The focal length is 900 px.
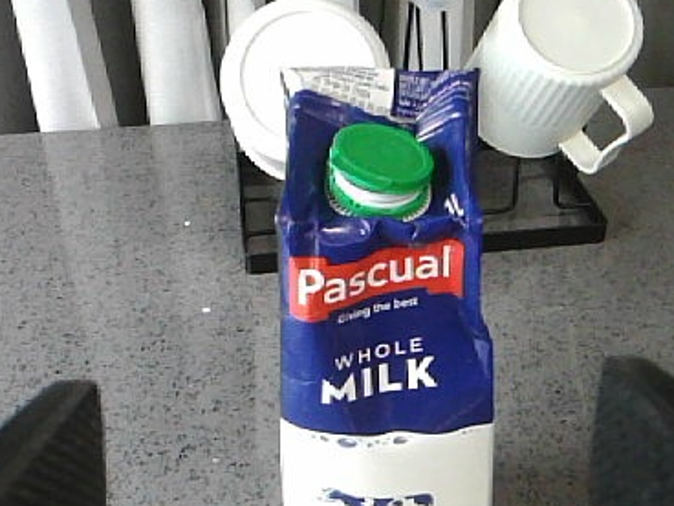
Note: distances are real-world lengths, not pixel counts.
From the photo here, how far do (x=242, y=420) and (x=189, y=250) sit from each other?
0.149 metres

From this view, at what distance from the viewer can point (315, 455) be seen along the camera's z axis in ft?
0.948

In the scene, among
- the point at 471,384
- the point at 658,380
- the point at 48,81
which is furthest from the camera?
the point at 48,81

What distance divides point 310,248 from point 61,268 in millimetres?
335

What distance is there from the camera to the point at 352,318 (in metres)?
0.262

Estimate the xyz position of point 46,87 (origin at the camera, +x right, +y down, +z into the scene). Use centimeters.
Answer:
(-21.5, -12.3, 67.1)

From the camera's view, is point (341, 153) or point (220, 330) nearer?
point (341, 153)

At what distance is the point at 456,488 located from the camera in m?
0.300

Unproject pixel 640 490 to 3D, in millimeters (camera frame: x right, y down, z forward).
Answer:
(33, 26, 98)

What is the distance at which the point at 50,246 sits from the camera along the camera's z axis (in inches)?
22.24

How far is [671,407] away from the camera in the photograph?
9.4cm

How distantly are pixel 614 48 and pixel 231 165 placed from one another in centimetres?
29.1

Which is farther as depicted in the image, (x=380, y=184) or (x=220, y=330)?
(x=220, y=330)

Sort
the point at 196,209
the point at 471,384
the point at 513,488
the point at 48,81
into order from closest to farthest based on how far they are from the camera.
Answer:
the point at 471,384 < the point at 513,488 < the point at 196,209 < the point at 48,81

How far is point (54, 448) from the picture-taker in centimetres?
9.4

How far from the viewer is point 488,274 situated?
527 mm

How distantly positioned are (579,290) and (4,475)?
0.456 metres

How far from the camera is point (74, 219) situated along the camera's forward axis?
58.9cm

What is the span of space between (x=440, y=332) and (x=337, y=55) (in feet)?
0.674

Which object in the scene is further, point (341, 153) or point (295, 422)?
point (295, 422)

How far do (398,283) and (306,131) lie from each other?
5.3cm

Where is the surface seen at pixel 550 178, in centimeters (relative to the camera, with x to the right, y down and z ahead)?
(14.4, -5.0, 59.9)

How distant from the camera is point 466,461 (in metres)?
0.292
